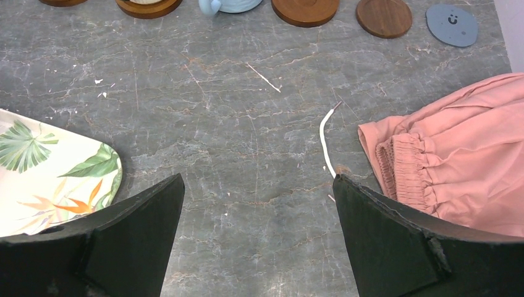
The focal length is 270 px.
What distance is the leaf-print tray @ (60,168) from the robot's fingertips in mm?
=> 295 millimeters
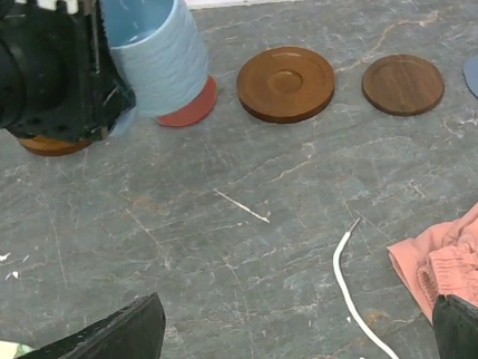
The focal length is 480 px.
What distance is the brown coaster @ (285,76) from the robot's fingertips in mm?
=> 446 millimeters
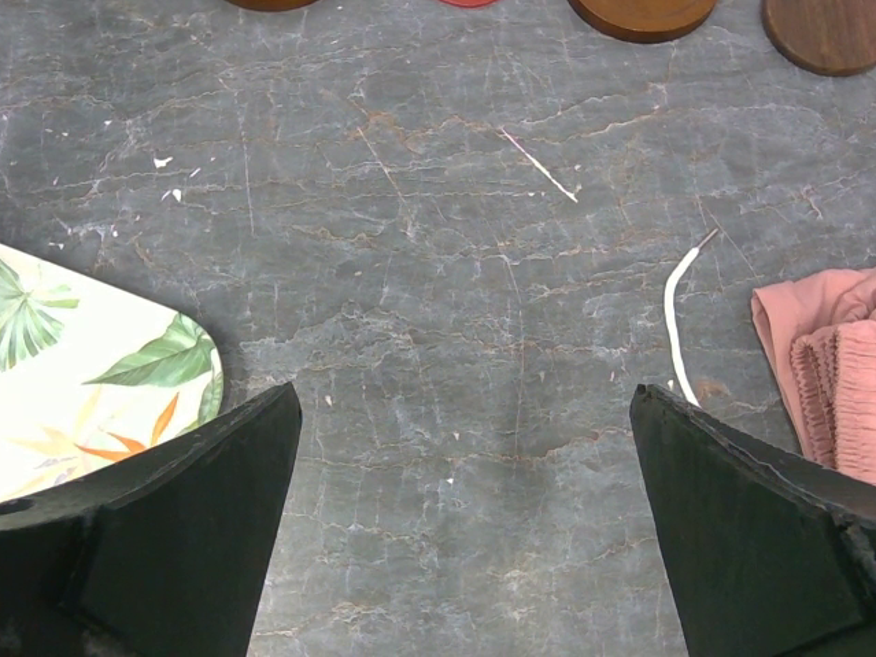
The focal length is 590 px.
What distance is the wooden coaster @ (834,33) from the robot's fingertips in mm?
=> 403 millimeters
